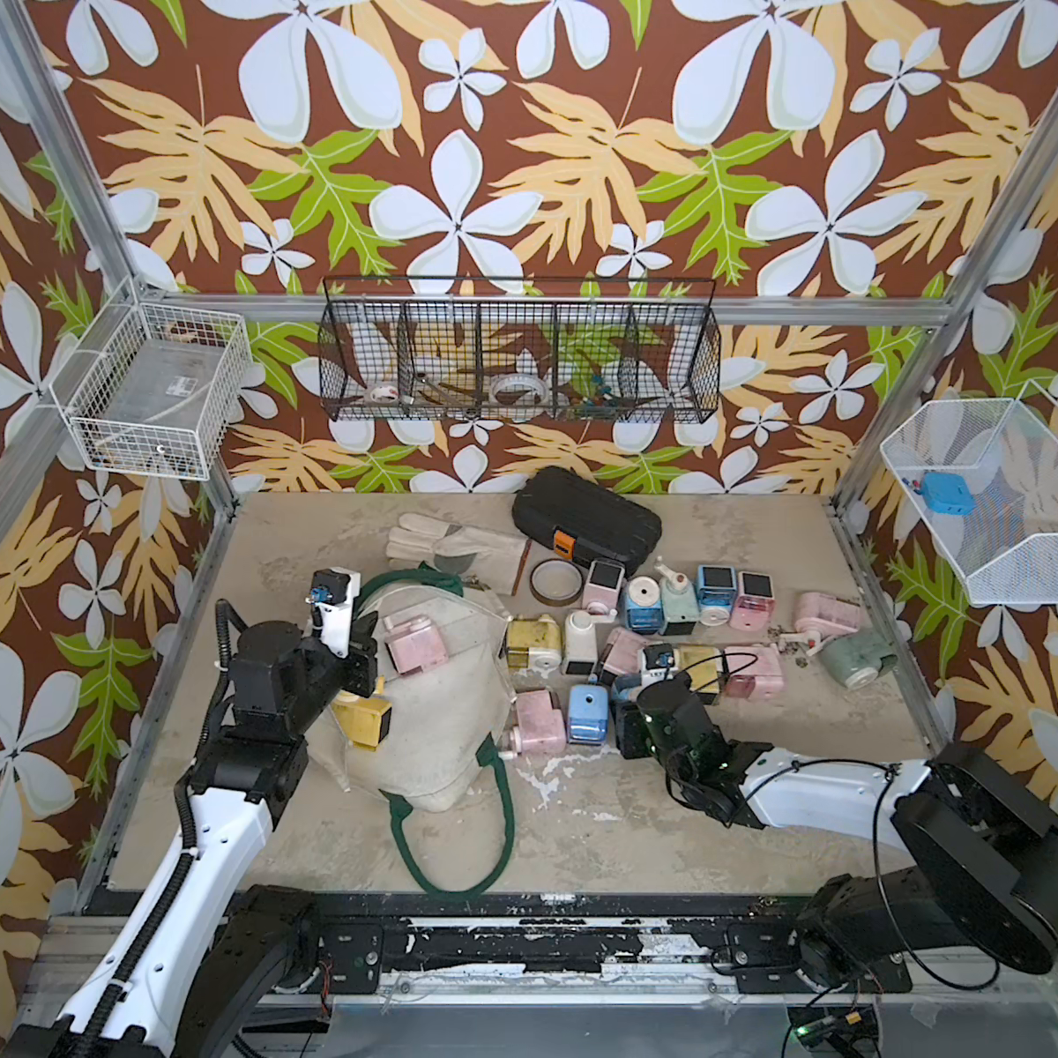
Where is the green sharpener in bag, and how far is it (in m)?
(857, 658), 0.961 m
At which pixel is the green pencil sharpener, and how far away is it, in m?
(680, 618), 0.997 m
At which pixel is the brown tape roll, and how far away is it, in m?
(555, 582), 1.111 m
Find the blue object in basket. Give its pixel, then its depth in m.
(942, 492), 0.876 m
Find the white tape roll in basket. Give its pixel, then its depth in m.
(512, 388), 1.004 m
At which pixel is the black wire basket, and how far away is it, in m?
(502, 349), 1.000 m
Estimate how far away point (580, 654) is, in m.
0.96
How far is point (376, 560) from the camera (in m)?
1.15
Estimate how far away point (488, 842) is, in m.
0.84
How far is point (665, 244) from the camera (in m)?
0.90
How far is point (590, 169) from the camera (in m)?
0.82
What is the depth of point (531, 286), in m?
0.95
